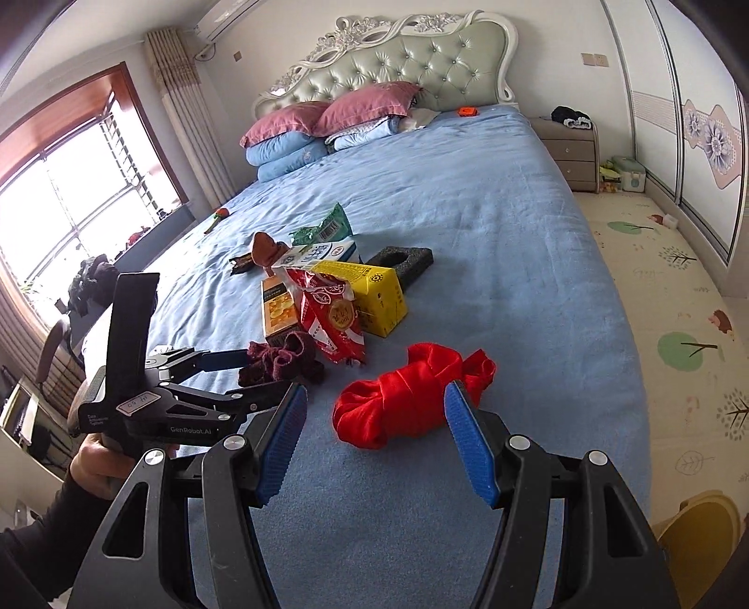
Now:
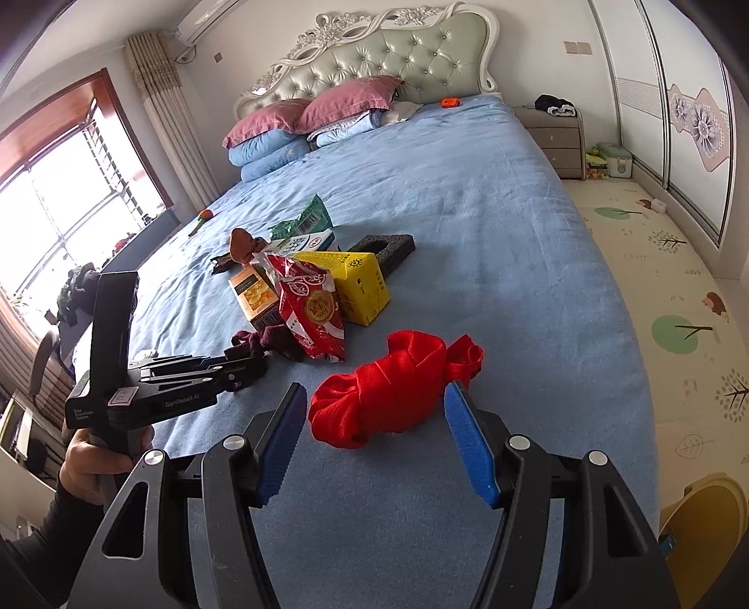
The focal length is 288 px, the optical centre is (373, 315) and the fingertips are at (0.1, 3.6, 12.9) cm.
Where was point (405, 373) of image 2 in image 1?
[424, 382]
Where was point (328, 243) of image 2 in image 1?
[350, 253]
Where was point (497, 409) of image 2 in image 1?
[499, 411]
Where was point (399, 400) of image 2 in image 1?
[418, 406]
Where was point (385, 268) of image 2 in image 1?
[404, 281]
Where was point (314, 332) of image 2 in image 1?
[337, 338]
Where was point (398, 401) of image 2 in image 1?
[417, 408]
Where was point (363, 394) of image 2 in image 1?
[387, 400]
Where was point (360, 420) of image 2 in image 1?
[382, 424]
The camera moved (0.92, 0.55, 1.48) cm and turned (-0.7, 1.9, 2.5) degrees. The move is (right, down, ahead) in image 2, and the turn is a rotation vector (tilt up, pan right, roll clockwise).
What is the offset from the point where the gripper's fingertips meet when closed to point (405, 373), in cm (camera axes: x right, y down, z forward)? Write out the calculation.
In image 1: (424, 382)
Lens distortion: too large to triangulate
Estimated depth ~ 14.8 cm
Right of the camera = (x - centre x) * depth / focal length = (405 - 373) * 14.8 / 288 = 1.6 cm
Down from the camera = (y - centre y) * depth / focal length = (373 - 315) * 14.8 / 288 = 3.0 cm
From the fingertips = (right, down, depth) - fingertips = (1.6, 3.0, 14.8) - (0.1, 3.6, 12.9) = (1.5, -0.6, 1.9) cm
Between the fingers? no
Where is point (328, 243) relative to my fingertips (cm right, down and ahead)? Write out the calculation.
In image 1: (350, 253)
Lens distortion: small
With the camera's turn undone = (350, 253) rotated by (0.7, -1.9, -2.5) degrees = (338, 250)
Disparity in x = 338 - 328 = 10 px
Pixels from centre = 338 - 373 = -35 px
Depth = (focal length * move right - pixels from centre * move ahead) / disparity = (288 * 0.92 - (-35) * 1.48) / 10 = (264.96 - (-51.8)) / 10 = 316.76 / 10 = 31.7 cm
Right of the camera ~ -5.0 cm
Down from the camera ~ -8.1 cm
From the fingertips = (right, down, depth) - fingertips = (-5.0, -8.1, 31.7) - (0.1, 3.6, 12.9) = (-5.1, -11.7, 18.8) cm
Between the fingers? no
